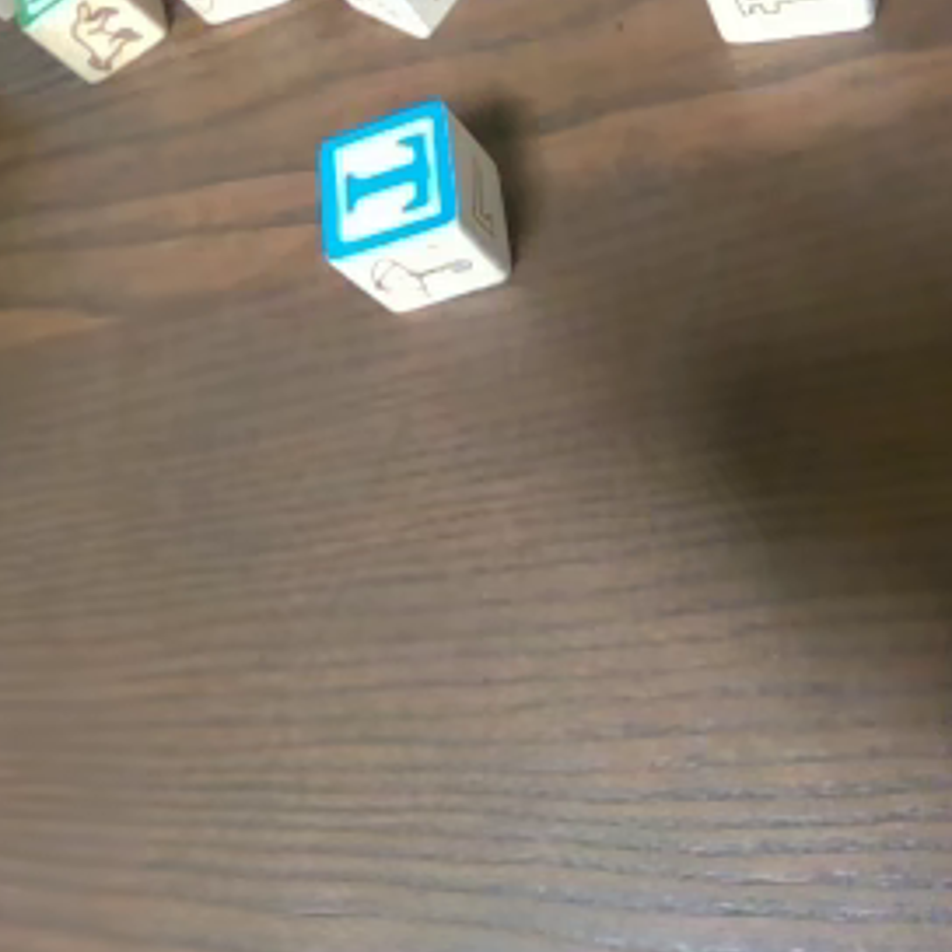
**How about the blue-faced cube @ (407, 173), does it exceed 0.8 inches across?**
Yes.

